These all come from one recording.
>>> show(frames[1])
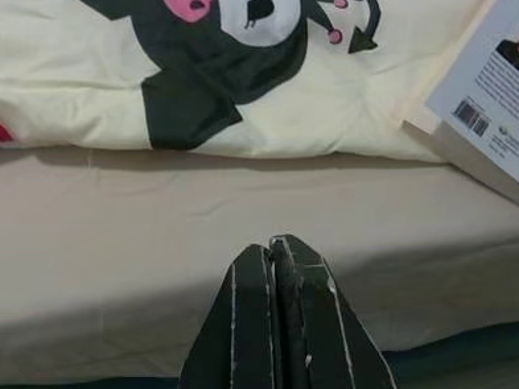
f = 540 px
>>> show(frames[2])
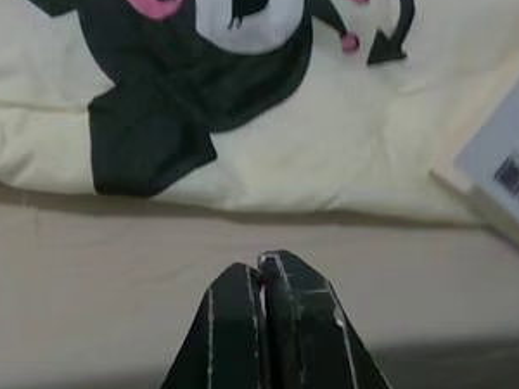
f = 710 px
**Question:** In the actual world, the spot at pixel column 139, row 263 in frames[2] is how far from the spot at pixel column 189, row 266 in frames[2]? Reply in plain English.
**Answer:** The distance is about 2.7 cm.

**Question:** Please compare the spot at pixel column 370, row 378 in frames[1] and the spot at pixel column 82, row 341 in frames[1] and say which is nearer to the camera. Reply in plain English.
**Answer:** The spot at pixel column 370, row 378 in frames[1] is in front.

